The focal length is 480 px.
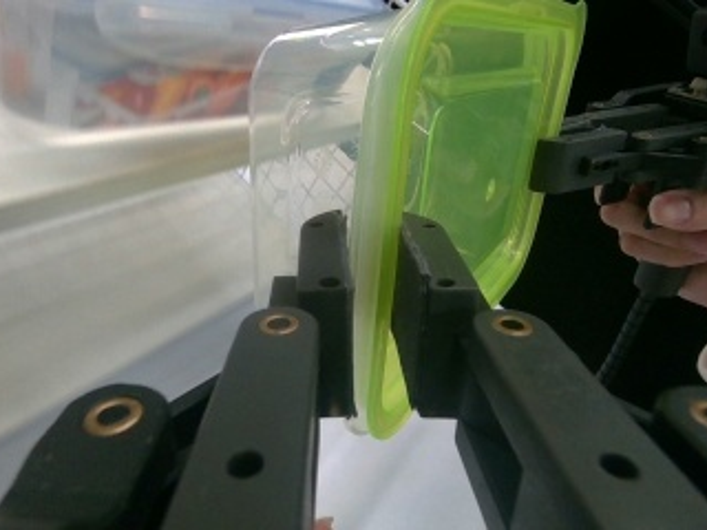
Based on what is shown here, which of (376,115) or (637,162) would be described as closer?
(376,115)

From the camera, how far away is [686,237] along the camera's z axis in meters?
0.245

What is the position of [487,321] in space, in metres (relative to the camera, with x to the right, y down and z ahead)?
(0.022, 0.009, 0.080)

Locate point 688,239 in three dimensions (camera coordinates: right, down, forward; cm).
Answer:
(16.7, -1.3, 24.4)

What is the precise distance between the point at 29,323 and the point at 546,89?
1.147ft

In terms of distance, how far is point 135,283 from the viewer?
387 mm

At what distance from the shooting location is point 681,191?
0.709ft

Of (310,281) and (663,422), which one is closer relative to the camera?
(663,422)

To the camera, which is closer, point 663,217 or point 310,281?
point 310,281

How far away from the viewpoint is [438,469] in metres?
0.429

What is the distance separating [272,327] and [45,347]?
0.317 metres

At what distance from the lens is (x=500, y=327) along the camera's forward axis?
78 millimetres

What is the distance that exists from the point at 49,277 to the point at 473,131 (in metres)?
0.325

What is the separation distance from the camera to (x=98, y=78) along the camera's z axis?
1.466 feet

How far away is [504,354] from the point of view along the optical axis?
0.072 metres

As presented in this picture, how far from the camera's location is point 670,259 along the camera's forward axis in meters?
0.264

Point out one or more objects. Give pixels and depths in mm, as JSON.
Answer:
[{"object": "green lid", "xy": [454, 166], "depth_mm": 197}]

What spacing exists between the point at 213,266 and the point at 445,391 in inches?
14.84
